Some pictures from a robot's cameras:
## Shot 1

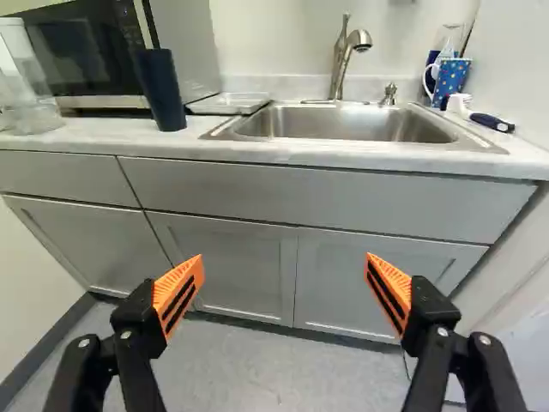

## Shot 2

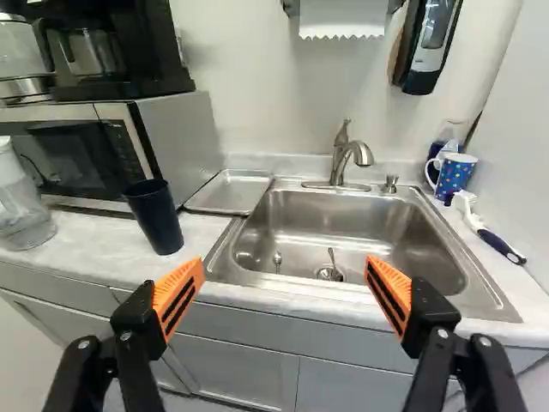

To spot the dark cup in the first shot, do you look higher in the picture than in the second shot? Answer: Yes
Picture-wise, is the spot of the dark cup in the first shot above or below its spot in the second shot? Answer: Above
